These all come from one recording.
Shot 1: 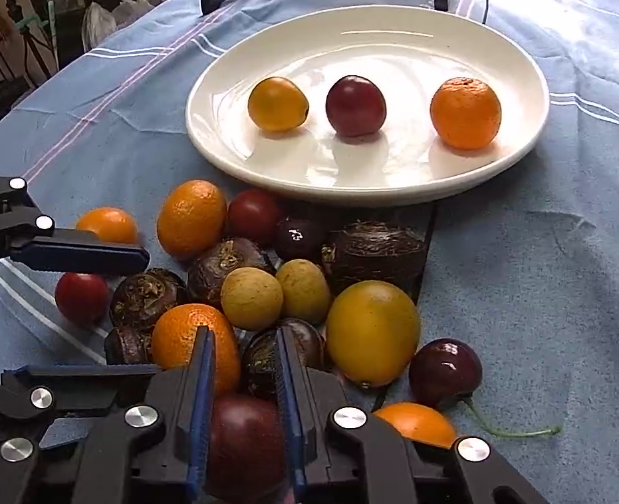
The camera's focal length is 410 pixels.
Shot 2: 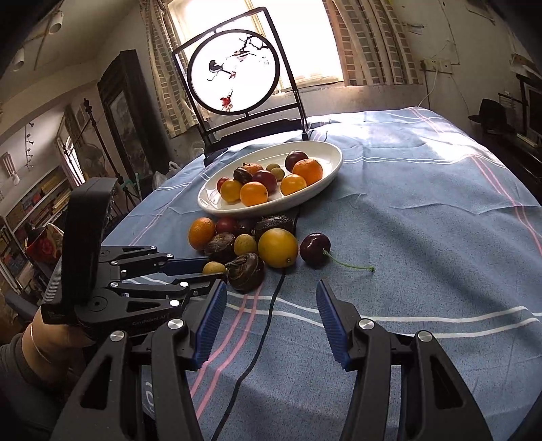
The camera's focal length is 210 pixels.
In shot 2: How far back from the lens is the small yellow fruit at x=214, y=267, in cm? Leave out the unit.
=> 20.7
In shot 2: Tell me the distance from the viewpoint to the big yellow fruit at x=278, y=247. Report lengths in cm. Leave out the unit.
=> 18.9
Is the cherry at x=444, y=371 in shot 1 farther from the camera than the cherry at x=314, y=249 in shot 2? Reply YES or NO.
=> NO.
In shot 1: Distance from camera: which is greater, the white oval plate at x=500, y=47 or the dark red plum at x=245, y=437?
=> white oval plate
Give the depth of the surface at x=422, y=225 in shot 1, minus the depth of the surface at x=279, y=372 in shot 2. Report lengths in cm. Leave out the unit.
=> 9.5
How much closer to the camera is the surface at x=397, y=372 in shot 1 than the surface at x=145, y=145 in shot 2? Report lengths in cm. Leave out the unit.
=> 126.9
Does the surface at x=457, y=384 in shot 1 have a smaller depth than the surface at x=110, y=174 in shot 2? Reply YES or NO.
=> YES.
